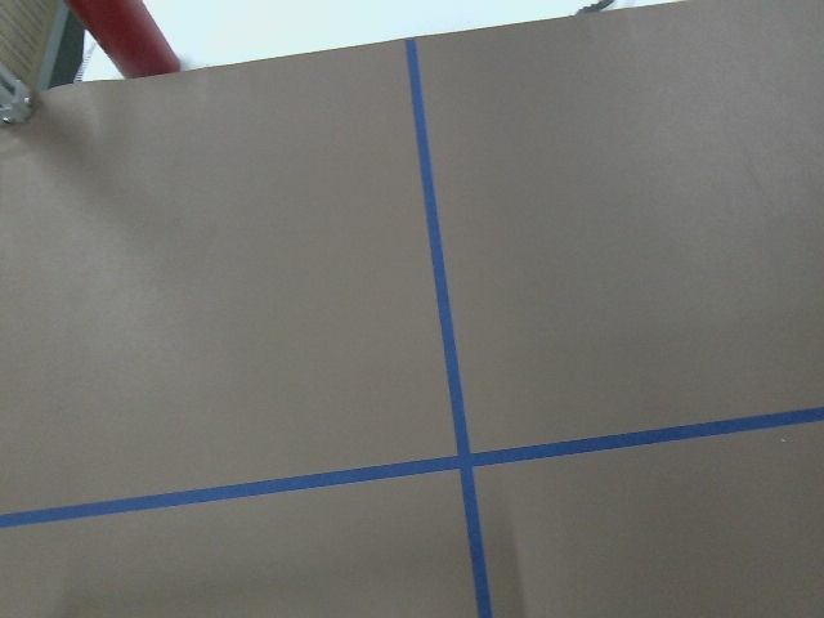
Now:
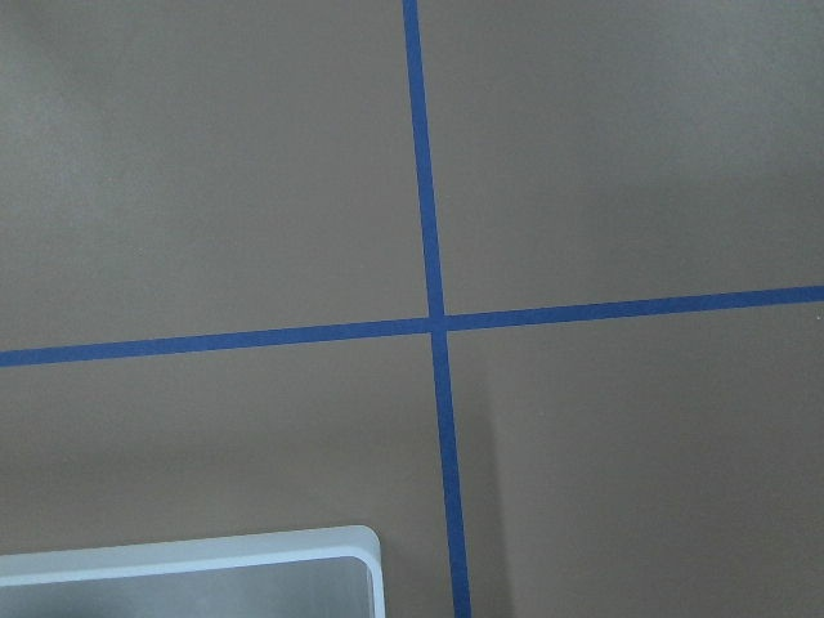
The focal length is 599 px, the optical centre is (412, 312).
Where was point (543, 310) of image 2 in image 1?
[553, 446]
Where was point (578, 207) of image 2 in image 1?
[576, 357]
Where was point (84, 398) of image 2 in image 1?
[176, 537]
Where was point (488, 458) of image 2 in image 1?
[515, 579]
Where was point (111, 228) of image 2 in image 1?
[196, 392]
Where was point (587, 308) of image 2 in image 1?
[590, 443]
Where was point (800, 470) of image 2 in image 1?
[786, 579]
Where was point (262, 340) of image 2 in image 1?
[320, 481]
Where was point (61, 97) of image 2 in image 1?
[155, 287]
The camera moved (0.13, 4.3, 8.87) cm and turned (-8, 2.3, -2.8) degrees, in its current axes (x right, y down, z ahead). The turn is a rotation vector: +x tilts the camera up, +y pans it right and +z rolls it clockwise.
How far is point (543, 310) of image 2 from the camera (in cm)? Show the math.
Match in image 1: (553, 446)
Lens distortion: small
Without the rotation = (553, 446) rotated by (8, -2.3, 2.8) degrees = (521, 365)
Parallax in y = 365 - 310 = 55 px
Pixels from centre = 365 - 312 = 53 px
Depth = (focal length * move down - pixels from centre * move ahead) / parallax = (599 * 4.3 - 53 * 8.87) / 55 = (2575.7 - 470.11) / 55 = 2105.59 / 55 = 38.3 cm
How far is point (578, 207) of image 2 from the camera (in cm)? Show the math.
Match in image 1: (576, 357)
Lens distortion: small
Without the rotation = (576, 357) rotated by (8, -2.3, 2.8) degrees = (550, 281)
Parallax in y = 281 - 207 = 74 px
Pixels from centre = 281 - 312 = -31 px
Depth = (focal length * move down - pixels from centre * move ahead) / parallax = (599 * 4.3 - (-31) * 8.87) / 74 = (2575.7 - (-274.97)) / 74 = 2850.67 / 74 = 38.5 cm
